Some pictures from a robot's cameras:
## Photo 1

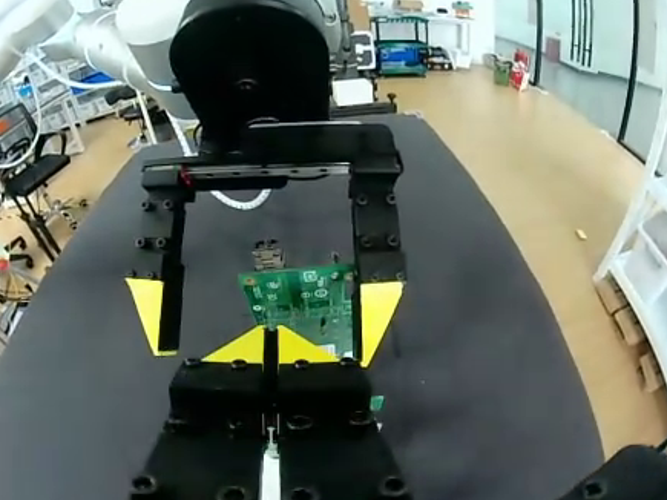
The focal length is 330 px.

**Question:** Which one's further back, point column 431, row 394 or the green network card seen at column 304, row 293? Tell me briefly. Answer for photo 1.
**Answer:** I'd go with point column 431, row 394.

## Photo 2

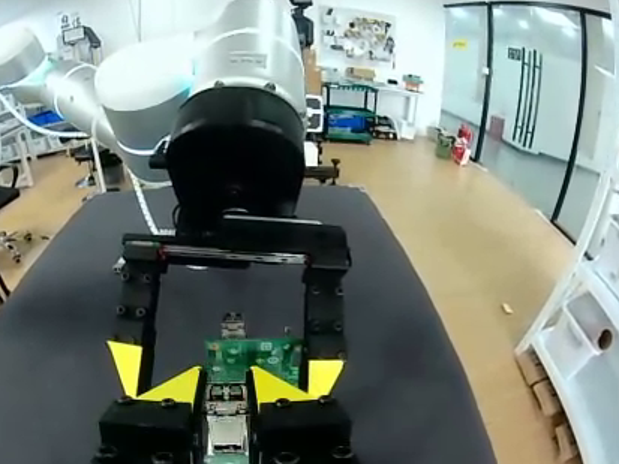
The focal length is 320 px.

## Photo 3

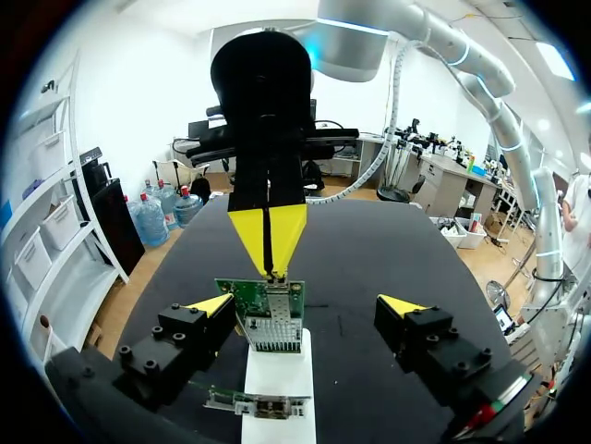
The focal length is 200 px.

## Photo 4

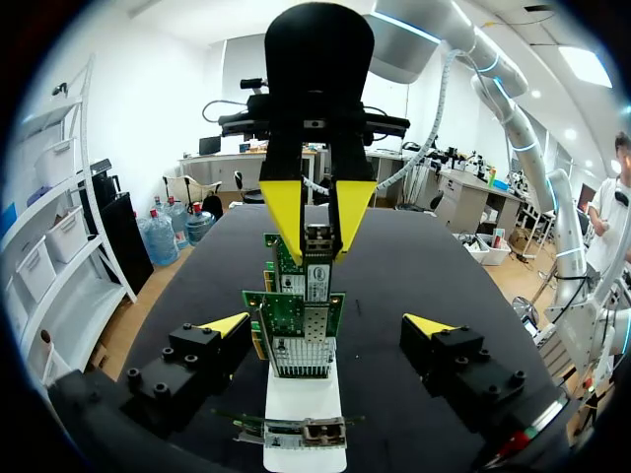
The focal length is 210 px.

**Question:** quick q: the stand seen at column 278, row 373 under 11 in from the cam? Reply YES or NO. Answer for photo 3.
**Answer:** YES

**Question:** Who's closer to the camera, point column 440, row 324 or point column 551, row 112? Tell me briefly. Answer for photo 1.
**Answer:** I'd say point column 440, row 324.

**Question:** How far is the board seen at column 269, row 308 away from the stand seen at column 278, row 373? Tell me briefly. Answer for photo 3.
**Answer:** It's about 4.8 in.

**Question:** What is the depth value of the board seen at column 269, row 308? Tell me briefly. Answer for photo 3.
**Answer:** It's about 5.5 in away.

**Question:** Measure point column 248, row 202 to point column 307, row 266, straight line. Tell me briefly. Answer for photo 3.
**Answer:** About 9.8 in apart.

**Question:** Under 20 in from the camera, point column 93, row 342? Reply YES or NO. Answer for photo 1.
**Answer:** YES

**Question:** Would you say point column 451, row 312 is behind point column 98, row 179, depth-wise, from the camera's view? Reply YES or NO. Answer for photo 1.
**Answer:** NO

